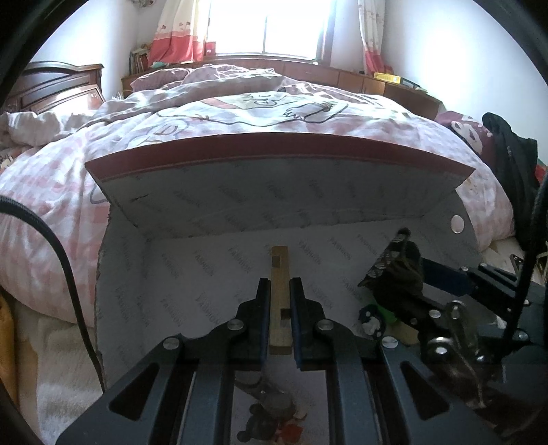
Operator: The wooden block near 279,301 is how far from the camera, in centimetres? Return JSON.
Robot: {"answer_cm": 11.1}
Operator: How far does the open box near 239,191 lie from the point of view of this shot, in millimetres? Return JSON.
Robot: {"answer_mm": 117}
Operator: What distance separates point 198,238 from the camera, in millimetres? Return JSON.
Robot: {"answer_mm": 152}
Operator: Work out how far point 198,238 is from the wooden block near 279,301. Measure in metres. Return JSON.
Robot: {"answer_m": 0.081}
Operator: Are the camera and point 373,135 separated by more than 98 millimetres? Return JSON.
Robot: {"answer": true}
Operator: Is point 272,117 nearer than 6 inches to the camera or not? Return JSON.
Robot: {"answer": false}
